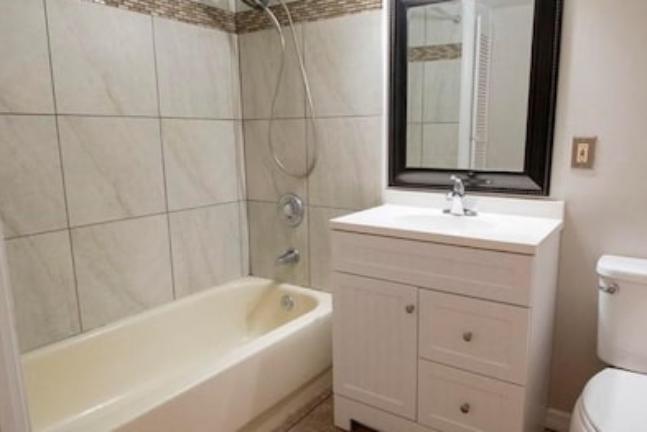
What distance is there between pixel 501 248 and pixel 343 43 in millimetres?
1257

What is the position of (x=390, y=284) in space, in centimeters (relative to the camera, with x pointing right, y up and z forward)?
(25, -25, 161)

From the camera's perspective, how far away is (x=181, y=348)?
7.57ft

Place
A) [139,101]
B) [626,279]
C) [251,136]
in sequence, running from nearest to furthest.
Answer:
[626,279]
[139,101]
[251,136]

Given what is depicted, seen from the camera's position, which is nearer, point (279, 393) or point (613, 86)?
point (613, 86)

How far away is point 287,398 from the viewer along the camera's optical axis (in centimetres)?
199

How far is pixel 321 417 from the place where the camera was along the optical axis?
1.97 m

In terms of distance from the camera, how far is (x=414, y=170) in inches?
78.7

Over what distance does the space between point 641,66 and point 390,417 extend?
154 centimetres

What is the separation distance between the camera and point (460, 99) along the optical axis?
6.04ft

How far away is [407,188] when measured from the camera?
6.65 feet

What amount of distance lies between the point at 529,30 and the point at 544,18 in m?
0.06

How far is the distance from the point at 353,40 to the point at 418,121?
19.6 inches

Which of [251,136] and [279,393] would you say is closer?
[279,393]

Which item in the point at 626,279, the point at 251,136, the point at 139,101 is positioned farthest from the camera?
the point at 251,136

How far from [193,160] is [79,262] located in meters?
0.71

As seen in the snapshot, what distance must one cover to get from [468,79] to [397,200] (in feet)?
1.98

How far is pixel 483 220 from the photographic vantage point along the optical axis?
1.70 m

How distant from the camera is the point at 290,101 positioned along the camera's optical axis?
2339mm

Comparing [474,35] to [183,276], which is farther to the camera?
[183,276]

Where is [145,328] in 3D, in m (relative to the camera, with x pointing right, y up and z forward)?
(-0.82, -0.53, 2.16)

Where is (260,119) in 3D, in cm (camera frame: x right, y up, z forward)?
(-33, 52, 248)

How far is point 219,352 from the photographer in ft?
7.99
